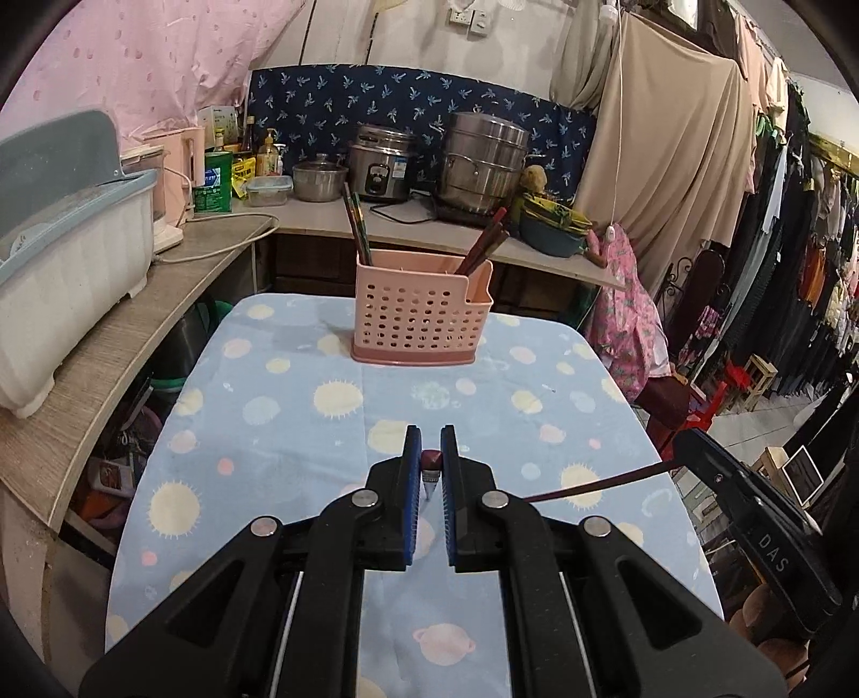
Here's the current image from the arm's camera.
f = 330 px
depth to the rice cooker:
37.0 in
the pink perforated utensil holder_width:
7.1 in
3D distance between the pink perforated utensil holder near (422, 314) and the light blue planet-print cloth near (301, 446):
8.7 in
